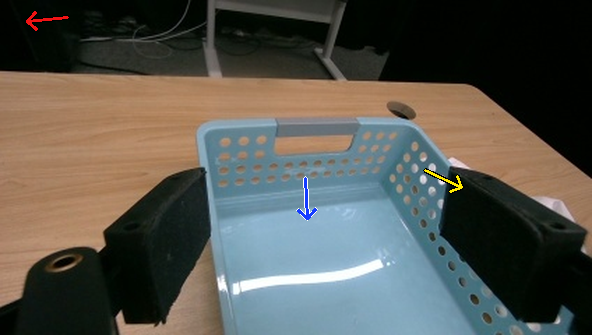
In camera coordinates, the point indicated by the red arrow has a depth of 41.5 inches.
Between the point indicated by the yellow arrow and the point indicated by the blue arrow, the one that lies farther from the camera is the point indicated by the blue arrow.
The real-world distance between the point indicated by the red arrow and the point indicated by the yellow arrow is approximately 58.1 inches.
